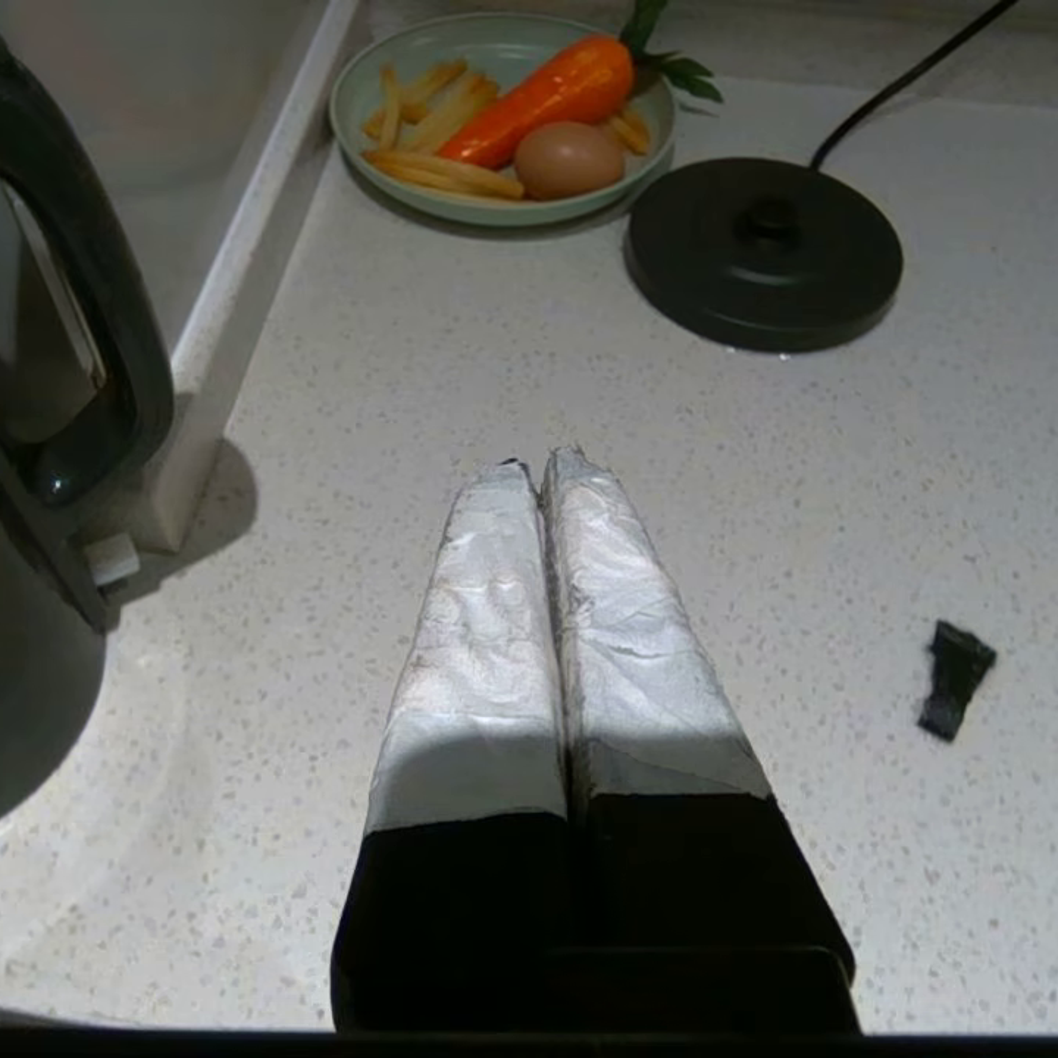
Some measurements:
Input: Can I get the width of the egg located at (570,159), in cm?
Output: 3.9 centimetres
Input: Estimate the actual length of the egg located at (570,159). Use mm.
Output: 56 millimetres
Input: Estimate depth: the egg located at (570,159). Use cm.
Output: 50.1 centimetres
